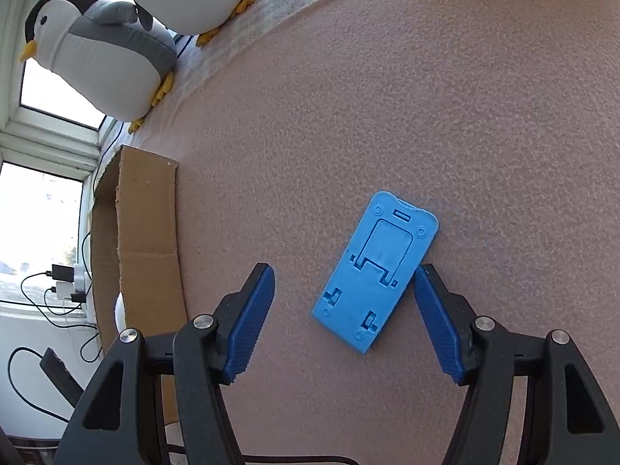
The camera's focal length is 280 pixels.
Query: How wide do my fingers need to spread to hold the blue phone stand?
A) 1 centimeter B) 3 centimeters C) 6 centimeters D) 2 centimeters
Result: B) 3 centimeters
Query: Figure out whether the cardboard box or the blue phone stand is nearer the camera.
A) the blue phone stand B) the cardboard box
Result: A) the blue phone stand
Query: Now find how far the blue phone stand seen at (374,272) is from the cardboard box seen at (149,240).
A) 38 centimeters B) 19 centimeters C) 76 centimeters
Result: B) 19 centimeters
